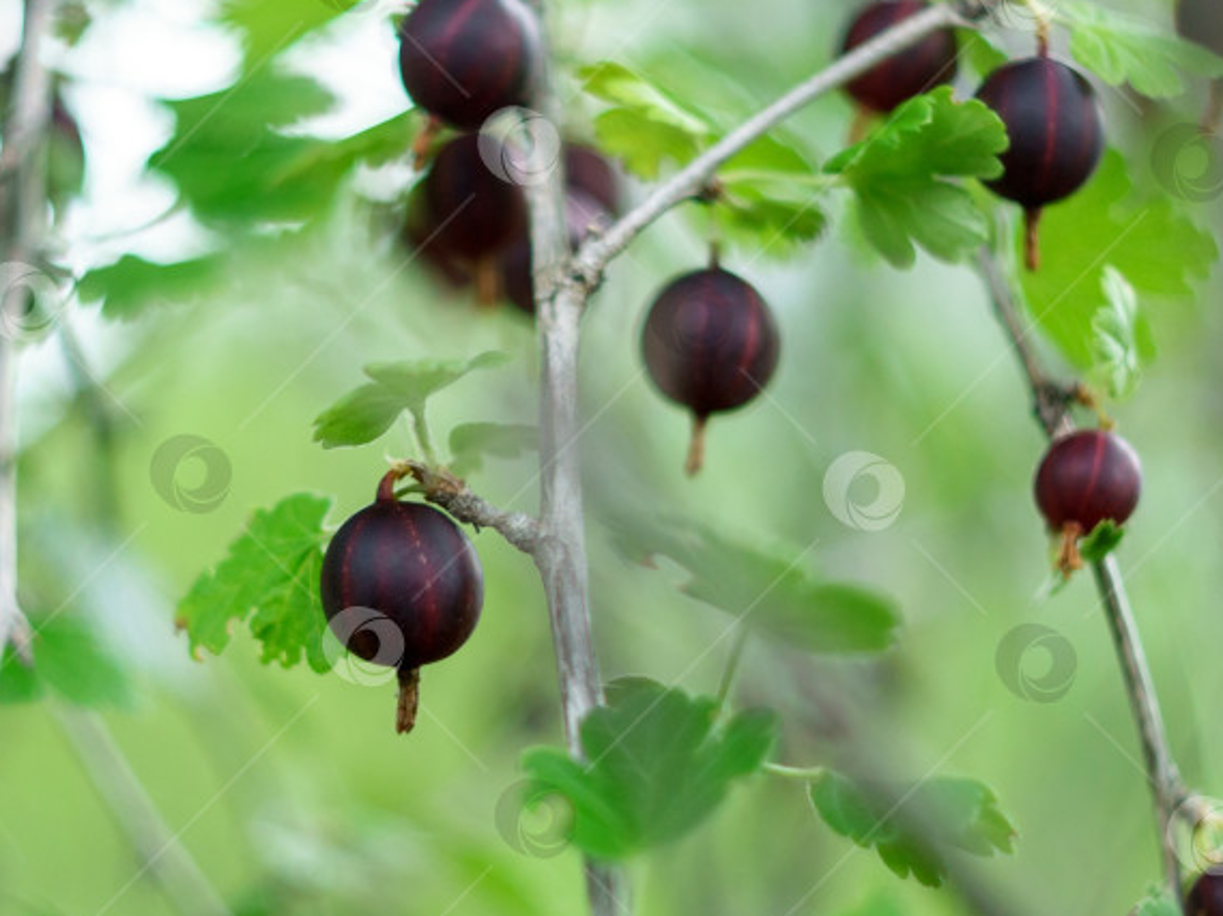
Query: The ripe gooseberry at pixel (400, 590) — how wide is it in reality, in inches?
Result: It's about 0.6 in across.
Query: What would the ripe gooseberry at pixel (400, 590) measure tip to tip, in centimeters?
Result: It's 2.3 cm long.
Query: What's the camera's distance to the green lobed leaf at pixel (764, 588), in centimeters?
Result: Depth: 24.2 cm.
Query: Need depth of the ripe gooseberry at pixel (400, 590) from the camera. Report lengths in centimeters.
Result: I'd say 21.1 cm.
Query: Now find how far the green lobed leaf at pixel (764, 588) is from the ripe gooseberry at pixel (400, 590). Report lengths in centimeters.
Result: Roughly 4.8 cm.
